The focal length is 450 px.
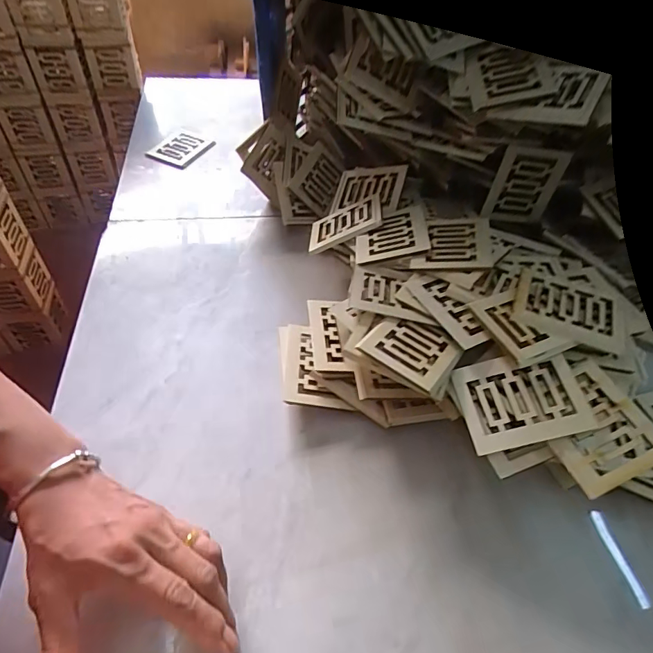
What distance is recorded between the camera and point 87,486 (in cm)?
27.8

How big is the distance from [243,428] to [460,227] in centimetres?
26.4

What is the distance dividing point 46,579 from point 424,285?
322 mm

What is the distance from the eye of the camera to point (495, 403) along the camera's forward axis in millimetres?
327

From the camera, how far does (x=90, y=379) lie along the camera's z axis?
410mm

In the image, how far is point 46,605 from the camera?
246 mm

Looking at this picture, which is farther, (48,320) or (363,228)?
(48,320)

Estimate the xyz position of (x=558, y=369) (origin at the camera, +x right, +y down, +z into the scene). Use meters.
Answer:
(0.169, 0.032, 0.326)

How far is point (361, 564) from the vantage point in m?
0.32

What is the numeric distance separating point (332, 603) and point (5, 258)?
0.55 m

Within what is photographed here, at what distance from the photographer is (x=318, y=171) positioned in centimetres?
53.3

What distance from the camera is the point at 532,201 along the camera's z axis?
18.28 inches

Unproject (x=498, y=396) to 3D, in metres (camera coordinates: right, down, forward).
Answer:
(0.126, 0.051, 0.328)

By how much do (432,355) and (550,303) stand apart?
0.10 metres

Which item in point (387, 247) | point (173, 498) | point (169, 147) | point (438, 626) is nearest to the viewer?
point (438, 626)

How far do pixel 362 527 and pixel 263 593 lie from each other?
0.08 m

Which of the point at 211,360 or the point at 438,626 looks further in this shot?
the point at 211,360

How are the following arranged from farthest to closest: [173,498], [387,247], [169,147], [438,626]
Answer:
[169,147] > [387,247] > [173,498] > [438,626]

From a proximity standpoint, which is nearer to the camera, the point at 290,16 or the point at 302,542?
the point at 302,542

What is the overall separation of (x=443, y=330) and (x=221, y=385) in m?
0.20

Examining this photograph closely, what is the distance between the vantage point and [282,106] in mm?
503

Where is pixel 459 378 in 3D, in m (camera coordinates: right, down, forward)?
(0.101, 0.039, 0.339)

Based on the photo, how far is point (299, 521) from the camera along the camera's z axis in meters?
0.34
